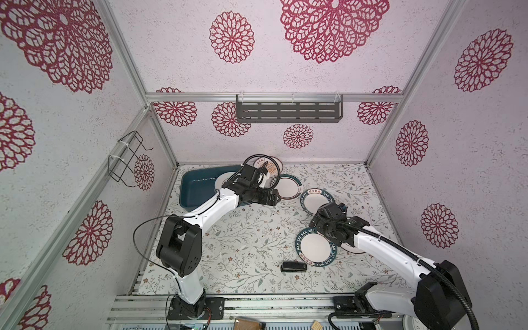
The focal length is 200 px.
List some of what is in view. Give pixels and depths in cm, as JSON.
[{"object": "black small device", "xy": [288, 266], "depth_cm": 85.8}]
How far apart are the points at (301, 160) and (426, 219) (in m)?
0.687
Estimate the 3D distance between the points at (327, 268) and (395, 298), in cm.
32.7
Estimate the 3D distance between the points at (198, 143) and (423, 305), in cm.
113.1
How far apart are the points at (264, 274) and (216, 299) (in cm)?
20.7
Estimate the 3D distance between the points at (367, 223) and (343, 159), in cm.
77.2
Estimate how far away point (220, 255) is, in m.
0.888
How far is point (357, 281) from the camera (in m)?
0.822
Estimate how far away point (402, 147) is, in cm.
100.7
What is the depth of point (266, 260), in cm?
87.5
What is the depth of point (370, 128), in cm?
111.8
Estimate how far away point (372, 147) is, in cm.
120.4
